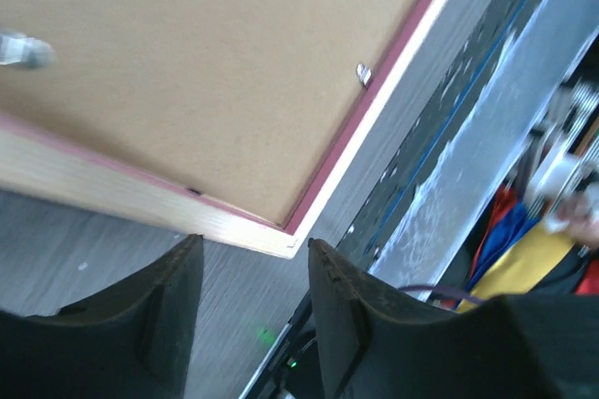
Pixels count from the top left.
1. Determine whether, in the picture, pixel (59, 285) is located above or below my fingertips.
Below.
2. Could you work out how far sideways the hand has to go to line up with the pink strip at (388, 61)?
85 mm to the right.
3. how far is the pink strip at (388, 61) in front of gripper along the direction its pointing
About 136 mm.
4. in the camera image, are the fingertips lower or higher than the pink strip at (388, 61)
Lower.
